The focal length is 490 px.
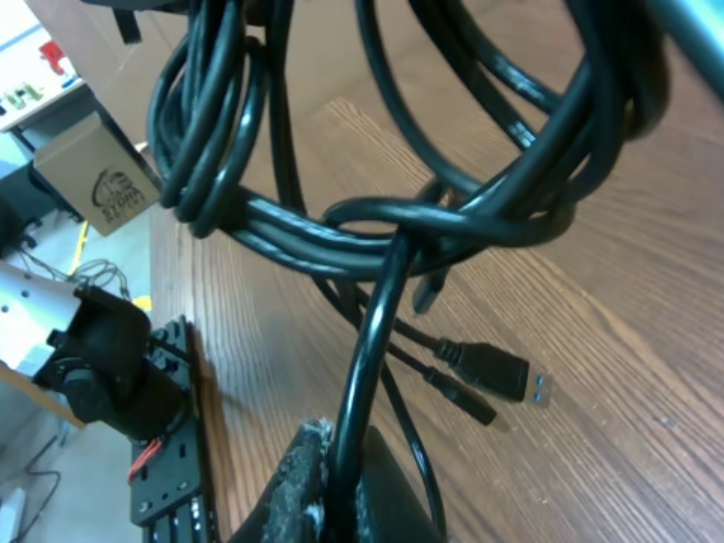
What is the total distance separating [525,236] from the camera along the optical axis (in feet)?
0.301

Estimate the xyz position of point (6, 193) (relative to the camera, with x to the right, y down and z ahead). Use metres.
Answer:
(-2.227, -0.487, 2.996)

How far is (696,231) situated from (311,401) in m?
0.369

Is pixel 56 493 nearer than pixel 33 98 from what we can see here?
Yes

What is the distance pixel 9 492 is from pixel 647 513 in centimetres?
191.4

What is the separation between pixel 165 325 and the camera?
0.592 meters

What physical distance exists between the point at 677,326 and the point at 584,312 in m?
0.066

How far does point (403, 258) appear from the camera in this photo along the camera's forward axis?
0.305 feet

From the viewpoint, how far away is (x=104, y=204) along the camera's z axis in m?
2.733

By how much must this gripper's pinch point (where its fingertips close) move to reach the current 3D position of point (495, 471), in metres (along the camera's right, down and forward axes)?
(0.097, 0.107, 0.253)

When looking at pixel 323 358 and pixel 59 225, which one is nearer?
pixel 323 358

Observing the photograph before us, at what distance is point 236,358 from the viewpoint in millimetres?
531

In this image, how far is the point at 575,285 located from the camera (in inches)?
17.02

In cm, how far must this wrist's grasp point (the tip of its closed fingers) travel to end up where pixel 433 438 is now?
31.0

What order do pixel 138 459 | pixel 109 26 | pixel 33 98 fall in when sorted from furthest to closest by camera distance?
pixel 33 98 → pixel 109 26 → pixel 138 459

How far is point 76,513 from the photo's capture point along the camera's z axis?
4.649ft

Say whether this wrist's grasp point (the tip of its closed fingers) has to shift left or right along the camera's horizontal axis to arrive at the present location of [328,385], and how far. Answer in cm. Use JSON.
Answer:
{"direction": "left", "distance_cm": 3.0}

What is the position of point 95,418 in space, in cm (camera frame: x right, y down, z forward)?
(-22.1, 12.2, 40.1)

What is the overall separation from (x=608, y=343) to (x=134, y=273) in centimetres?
227.6

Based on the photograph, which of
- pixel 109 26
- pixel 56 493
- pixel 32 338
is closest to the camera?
pixel 32 338

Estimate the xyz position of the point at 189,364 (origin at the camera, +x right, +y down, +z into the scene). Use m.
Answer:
(-0.185, 0.099, 0.520)

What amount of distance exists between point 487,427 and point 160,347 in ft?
1.193

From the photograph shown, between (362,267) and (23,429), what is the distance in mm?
2179

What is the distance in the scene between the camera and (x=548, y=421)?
0.359 metres

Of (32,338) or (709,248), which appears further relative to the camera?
(709,248)

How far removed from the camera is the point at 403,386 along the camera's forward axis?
1.394 ft

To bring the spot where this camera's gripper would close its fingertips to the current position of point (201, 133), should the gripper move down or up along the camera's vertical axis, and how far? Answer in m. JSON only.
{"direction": "up", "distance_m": 0.064}
